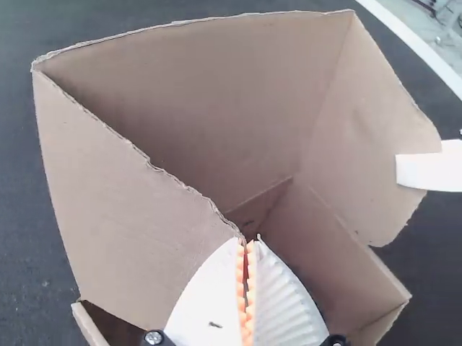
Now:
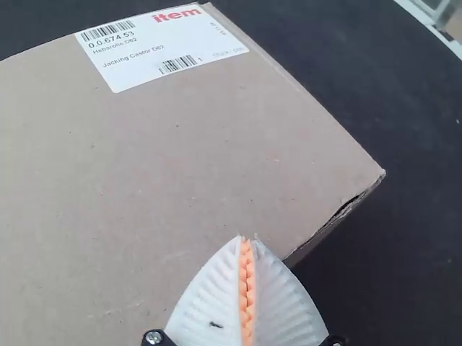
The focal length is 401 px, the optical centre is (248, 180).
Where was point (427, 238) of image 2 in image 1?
out of view
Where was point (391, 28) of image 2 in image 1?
out of view
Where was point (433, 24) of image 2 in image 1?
out of view
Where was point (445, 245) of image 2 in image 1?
out of view
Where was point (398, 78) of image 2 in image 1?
out of view
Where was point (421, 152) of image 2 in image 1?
out of view
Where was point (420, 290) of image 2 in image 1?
out of view
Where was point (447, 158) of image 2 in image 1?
out of view
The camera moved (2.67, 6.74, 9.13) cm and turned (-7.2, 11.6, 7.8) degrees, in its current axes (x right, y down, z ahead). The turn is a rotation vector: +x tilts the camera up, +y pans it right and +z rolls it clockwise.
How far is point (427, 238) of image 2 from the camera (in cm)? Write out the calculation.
Match in image 1: out of view, so can't triangulate
Depth by eye ≈ 27.3 cm
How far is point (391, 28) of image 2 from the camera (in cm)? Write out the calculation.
Match in image 1: out of view, so can't triangulate
Depth by eye ≈ 47.8 cm
